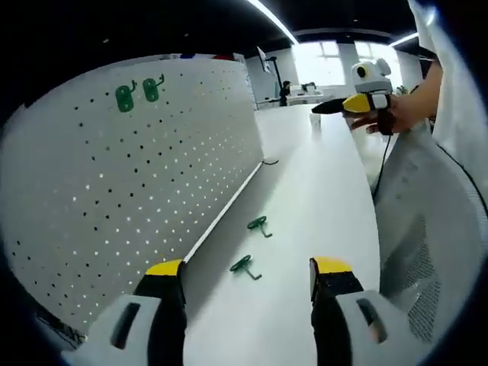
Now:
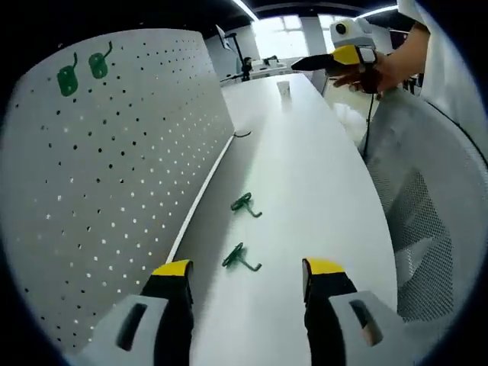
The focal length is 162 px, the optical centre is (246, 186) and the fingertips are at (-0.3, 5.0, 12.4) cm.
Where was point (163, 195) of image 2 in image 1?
[184, 213]
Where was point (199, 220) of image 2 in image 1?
[215, 235]
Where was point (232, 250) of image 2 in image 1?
[240, 259]
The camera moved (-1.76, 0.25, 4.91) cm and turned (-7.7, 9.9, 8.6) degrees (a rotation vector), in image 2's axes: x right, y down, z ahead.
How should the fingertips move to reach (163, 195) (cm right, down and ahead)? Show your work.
Match in image 1: (184, 213)
Lens distortion: small
Corrected for the turn = (184, 213) rotated by (7.7, -9.9, -8.6) degrees = (154, 204)
Shift in x = 154 - 163 = -9 px, too small to triangulate
Depth by eye ≈ 23.9 cm
Right of the camera ≈ -13.5 cm
Down from the camera ≈ 1.5 cm
Offset = (right, down, depth) - fingertips = (-13.5, 1.5, 23.9) - (-0.3, 5.0, 12.4) = (-13.2, -3.5, 11.5) cm
Between the fingers? no
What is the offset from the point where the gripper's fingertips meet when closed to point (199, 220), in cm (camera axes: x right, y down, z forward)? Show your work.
Match in image 1: (215, 235)
Lens distortion: small
Corrected for the turn = (215, 235) rotated by (7.7, -9.9, -8.6) degrees = (193, 220)
Shift in x = 193 - 199 = -6 px, too small to triangulate
Depth by eye ≈ 29.1 cm
Right of the camera ≈ -8.9 cm
Down from the camera ≈ 6.5 cm
Offset = (right, down, depth) - fingertips = (-8.9, 6.5, 29.1) - (-0.3, 5.0, 12.4) = (-8.6, 1.5, 16.7) cm
Between the fingers? no
